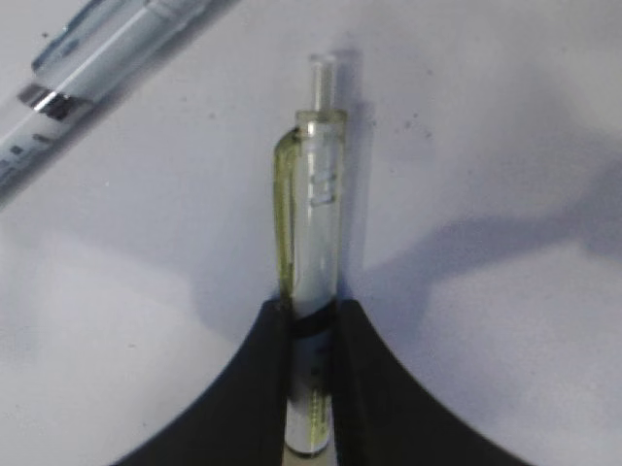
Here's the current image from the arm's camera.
Input: So how far away from us is pixel <460, 161> in this picture in millimeters?
Output: 112
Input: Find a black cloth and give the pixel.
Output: no black cloth visible
Input: Could you work out the distance between pixel <4, 324> and pixel <349, 197> in millimeters?
Output: 99
Input: Does the gap between the lens and the yellow-green pen exceed 47 millimetres? (yes/no)
Output: yes
